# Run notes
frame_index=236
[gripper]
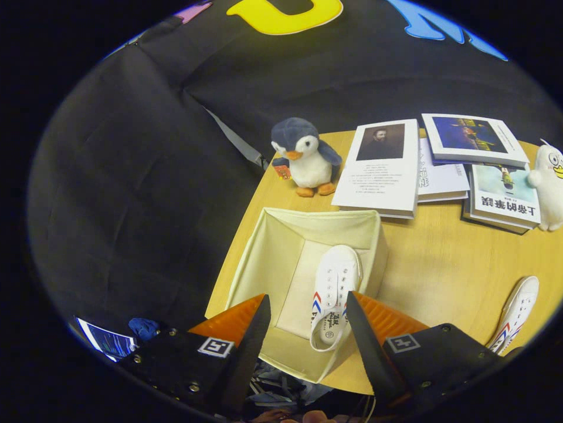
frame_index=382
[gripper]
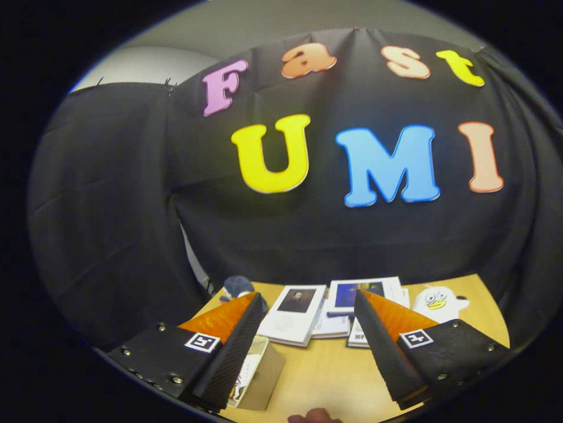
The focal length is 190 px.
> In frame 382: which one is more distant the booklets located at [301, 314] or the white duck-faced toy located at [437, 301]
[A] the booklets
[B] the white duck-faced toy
A
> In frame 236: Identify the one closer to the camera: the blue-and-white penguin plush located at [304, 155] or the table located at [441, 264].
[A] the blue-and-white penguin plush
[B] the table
B
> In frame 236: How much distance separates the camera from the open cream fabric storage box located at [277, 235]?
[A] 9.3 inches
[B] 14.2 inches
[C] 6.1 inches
B
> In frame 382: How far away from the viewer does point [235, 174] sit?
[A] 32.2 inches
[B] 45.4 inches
A
